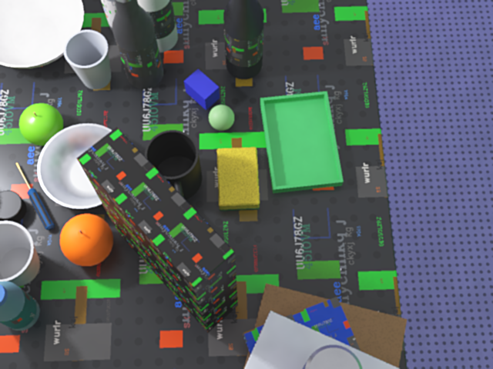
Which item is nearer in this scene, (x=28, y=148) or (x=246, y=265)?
(x=246, y=265)

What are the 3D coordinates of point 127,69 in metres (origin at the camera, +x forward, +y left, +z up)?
(1.105, 0.186, 0.180)

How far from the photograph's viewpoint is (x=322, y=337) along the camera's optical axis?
3.039 ft

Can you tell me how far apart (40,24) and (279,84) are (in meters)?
0.41

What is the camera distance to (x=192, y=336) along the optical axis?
3.300 ft

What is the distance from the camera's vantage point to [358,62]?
1.17 m

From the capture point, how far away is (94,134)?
1.09 metres

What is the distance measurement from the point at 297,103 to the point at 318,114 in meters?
0.04

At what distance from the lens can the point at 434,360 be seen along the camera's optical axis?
179.0 centimetres

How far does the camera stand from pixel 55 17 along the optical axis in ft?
3.91

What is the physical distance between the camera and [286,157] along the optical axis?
1.10 metres

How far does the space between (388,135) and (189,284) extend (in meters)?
1.37

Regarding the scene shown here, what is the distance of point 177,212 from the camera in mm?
770

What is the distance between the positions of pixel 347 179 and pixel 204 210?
226 mm

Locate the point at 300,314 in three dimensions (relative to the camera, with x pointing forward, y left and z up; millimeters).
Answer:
(964, -73, -177)

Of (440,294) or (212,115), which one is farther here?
(440,294)
